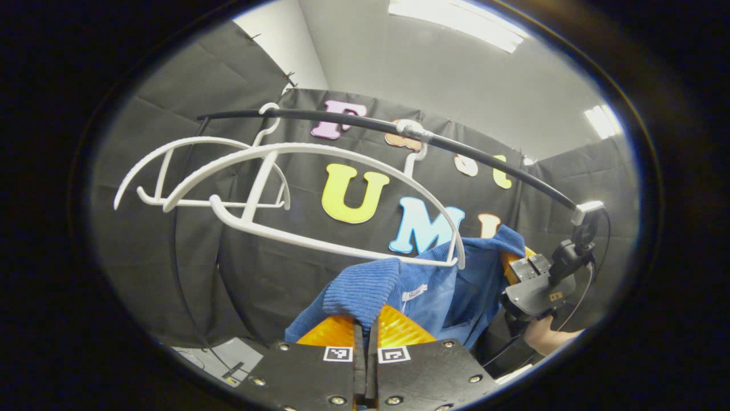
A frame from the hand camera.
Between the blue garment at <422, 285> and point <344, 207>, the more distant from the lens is point <344, 207>.
